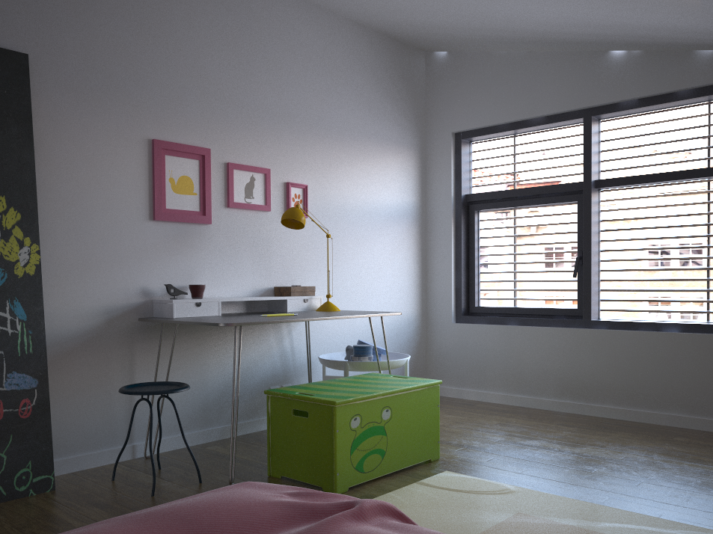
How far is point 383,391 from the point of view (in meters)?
3.10

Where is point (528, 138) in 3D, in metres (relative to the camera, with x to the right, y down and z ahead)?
(1.31, -0.97, 5.11)

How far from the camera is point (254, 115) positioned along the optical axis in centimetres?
418

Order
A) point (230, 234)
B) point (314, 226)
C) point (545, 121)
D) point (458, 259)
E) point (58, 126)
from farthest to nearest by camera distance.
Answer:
point (458, 259)
point (545, 121)
point (314, 226)
point (230, 234)
point (58, 126)

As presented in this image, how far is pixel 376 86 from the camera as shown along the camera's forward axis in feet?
16.7

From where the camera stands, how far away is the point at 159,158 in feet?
12.0

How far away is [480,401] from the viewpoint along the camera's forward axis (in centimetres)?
513

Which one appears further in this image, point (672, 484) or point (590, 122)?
point (590, 122)

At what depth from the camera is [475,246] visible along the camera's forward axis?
211 inches

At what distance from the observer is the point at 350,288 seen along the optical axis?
15.8ft

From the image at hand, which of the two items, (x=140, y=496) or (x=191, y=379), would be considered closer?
(x=140, y=496)

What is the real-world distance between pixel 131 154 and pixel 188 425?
5.05ft

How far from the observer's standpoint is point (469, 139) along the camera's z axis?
17.6 feet

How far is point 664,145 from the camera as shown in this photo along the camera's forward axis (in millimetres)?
4447

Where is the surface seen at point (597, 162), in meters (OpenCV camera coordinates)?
(1.70, -0.73, 4.72)

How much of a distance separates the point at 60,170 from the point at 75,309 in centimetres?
68

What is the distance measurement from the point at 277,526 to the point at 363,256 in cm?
369

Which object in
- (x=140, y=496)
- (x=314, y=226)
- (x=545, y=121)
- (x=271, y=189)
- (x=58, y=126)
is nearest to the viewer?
(x=140, y=496)

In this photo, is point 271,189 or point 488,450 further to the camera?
point 271,189

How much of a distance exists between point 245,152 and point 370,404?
1880 mm

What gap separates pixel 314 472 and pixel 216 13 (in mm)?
2710

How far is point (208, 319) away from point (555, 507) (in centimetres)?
183

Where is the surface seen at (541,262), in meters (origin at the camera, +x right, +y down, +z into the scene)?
(1.39, -0.03, 5.01)
